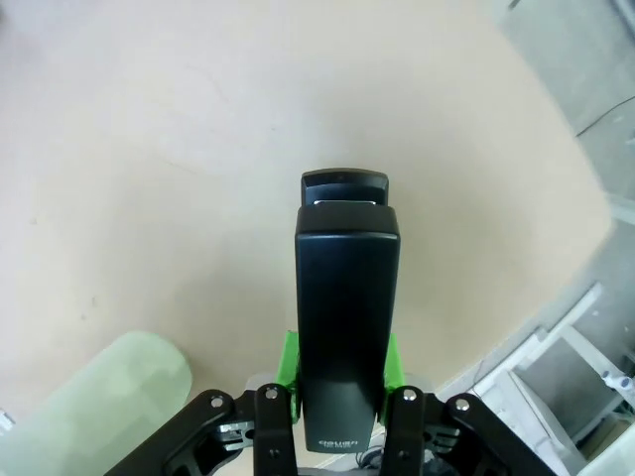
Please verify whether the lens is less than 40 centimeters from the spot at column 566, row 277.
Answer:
yes
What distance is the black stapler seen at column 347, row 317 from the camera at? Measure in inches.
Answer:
4.0 inches
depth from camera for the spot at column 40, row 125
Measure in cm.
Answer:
20.0 centimeters
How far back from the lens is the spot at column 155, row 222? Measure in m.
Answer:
0.208 meters
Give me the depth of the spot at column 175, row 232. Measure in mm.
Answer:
208 millimeters
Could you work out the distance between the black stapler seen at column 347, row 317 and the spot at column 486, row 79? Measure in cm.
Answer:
14.7 centimeters
